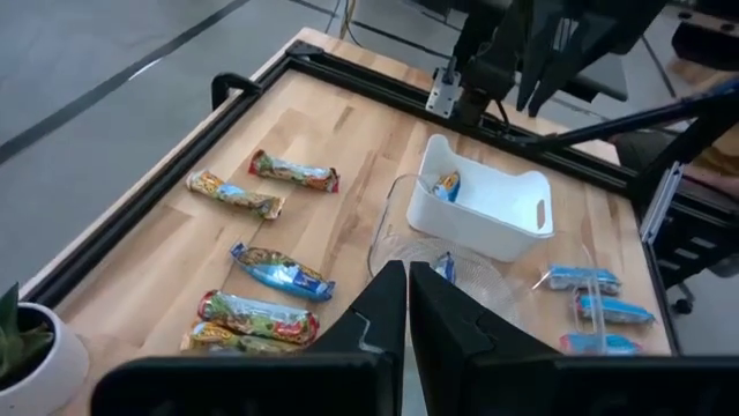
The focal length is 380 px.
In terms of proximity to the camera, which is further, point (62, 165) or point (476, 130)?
point (62, 165)

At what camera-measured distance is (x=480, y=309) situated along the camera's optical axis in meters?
0.07

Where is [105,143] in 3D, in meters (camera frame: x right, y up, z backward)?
(-1.141, 0.290, -1.582)

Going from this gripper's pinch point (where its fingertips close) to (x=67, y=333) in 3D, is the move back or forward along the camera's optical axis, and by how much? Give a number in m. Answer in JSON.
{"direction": "forward", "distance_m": 0.200}

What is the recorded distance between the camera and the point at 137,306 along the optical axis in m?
0.39

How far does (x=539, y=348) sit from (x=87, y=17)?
285.1 centimetres

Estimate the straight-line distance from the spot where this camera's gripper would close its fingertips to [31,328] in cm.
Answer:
35.1

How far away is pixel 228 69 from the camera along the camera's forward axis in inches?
82.99

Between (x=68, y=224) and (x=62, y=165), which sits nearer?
(x=68, y=224)

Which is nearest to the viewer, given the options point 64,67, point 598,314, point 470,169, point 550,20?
point 550,20

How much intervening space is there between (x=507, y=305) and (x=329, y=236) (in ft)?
0.84

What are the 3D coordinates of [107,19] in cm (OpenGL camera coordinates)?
(-153.8, 111.8, -214.7)

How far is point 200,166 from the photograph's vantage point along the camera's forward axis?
0.53 m

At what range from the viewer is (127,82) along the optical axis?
6.082 feet

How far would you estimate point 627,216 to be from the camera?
694mm

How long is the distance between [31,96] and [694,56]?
7.447ft

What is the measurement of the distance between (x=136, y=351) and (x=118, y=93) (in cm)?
188.3

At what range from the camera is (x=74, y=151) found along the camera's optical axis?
4.974ft

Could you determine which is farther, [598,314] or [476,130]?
[476,130]

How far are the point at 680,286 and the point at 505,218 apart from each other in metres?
1.74

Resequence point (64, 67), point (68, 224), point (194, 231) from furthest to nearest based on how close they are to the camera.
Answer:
point (64, 67) > point (68, 224) > point (194, 231)

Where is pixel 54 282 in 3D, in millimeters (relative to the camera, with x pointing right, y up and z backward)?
(-322, -72, -374)

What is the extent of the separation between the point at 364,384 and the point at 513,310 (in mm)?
512

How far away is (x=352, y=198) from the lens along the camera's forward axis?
559mm

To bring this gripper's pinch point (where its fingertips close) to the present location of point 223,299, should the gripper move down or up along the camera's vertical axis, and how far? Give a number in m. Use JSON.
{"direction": "down", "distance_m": 0.074}

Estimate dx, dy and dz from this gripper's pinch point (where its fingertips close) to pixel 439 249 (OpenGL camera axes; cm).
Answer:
(8.4, -3.4, -42.1)

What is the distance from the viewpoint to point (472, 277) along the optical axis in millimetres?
511
